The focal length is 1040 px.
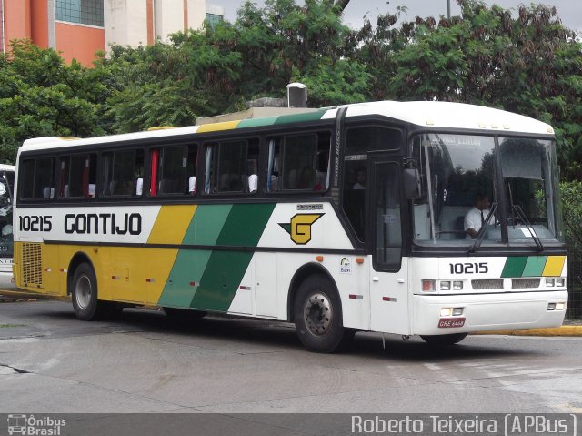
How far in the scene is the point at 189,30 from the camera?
34750mm

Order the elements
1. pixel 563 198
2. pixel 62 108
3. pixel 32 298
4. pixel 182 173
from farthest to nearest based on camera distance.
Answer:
1. pixel 62 108
2. pixel 32 298
3. pixel 563 198
4. pixel 182 173

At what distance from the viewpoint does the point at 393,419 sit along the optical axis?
8.88 meters

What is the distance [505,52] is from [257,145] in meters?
14.6

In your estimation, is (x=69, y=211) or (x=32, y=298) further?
(x=32, y=298)

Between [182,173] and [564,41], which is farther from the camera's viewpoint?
[564,41]

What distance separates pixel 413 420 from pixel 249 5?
22356 millimetres

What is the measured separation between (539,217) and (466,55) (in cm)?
1451

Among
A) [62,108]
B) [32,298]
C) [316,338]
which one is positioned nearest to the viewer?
[316,338]

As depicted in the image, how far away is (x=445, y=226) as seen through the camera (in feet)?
41.7

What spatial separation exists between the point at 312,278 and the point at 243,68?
16.3 metres

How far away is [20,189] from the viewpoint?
21.2m

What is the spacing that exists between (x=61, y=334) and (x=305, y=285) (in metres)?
4.91

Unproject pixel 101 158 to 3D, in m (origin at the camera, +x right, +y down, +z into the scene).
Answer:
(-3.41, -1.06, 18.77)

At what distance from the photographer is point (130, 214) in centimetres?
1784

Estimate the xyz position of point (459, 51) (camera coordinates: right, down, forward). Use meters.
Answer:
(4.34, -4.28, 26.83)

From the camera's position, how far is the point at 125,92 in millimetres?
34906

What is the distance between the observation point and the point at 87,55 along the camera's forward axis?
6844cm

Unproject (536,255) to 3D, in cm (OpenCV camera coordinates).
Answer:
(312, 48, 1328)

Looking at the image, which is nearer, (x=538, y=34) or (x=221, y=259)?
(x=221, y=259)

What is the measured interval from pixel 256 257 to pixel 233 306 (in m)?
0.97

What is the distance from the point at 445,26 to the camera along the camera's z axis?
28.6 meters

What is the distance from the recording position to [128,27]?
224 feet
